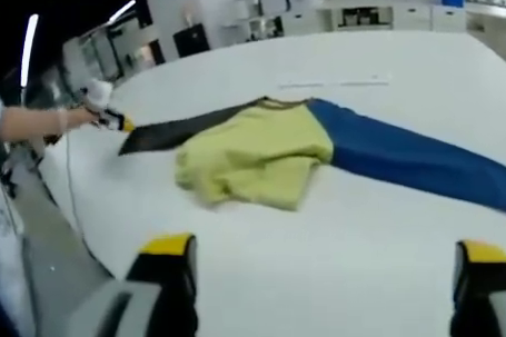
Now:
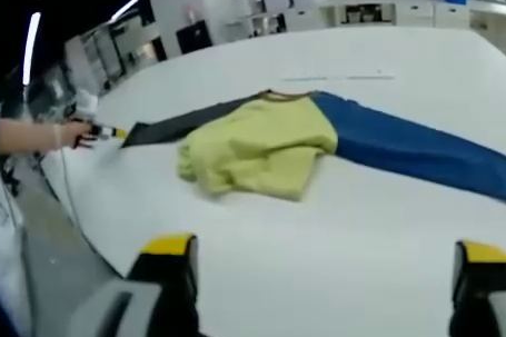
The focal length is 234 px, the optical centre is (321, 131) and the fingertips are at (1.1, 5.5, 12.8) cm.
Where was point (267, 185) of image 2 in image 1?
[263, 195]
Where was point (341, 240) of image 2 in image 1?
[337, 249]
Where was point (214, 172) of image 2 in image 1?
[210, 181]
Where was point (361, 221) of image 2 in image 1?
[357, 231]
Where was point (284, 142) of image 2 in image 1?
[280, 152]
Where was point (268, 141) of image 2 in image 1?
[264, 150]
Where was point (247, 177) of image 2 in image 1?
[243, 186]
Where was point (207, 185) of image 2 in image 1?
[204, 194]
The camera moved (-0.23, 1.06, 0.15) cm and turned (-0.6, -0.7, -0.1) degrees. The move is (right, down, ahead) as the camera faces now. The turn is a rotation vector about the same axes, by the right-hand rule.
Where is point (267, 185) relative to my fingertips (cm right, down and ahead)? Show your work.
Match in image 1: (263, 195)
Lens distortion: small
Corrected for the turn = (263, 195) rotated by (0.6, 0.7, 0.1) degrees = (266, 192)
Parallax in y = 192 - 185 = 7 px, too small to triangulate
Estimated depth ≈ 31.8 cm
Right of the camera ≈ -7.7 cm
Down from the camera ≈ 7.6 cm
Offset = (right, down, depth) - fingertips = (-7.7, 7.6, 31.8) - (1.1, 5.5, 12.8) = (-8.8, 2.1, 19.0) cm
Between the fingers? no
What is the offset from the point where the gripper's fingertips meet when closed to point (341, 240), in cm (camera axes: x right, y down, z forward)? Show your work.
Match in image 1: (337, 249)
Lens distortion: too large to triangulate
Estimated depth ≈ 24.2 cm
Right of the camera ≈ 2.2 cm
Down from the camera ≈ 12.3 cm
Offset = (right, down, depth) - fingertips = (2.2, 12.3, 24.2) - (1.1, 5.5, 12.8) = (1.1, 6.8, 11.4) cm
Between the fingers? no
